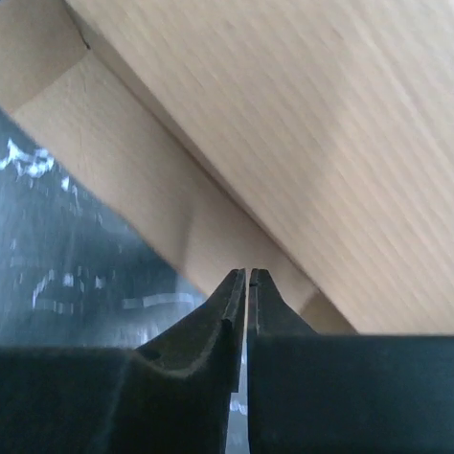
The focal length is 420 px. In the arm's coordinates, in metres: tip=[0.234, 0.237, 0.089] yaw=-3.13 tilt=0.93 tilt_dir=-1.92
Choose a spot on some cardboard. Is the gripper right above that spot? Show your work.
Cardboard: pixel (393, 118)
Spot straight below the gripper: (191, 259)
Gap right in the image ≈ 0.017 m
Gap up in the image ≈ 0.047 m
Image right, in the arm's axes = (cos(yaw), sin(yaw)) = (cos(-3.13), sin(-3.13)) = (-1.000, -0.012)
Image up, in the arm's axes = (-sin(yaw), cos(yaw)) = (0.012, -1.000)
Move = gap right × image right + gap up × image up = 0.017 × (-1.000, -0.012) + 0.047 × (0.012, -1.000) = (-0.016, -0.047) m
Target = tip + move = (0.234, 0.237) + (-0.016, -0.047) = (0.218, 0.190) m
Distance to move = √((-0.016)² + (-0.047)²) = 0.050 m
Lined up (within 0.02 m)? 0.050 ≥ 0.02, so no
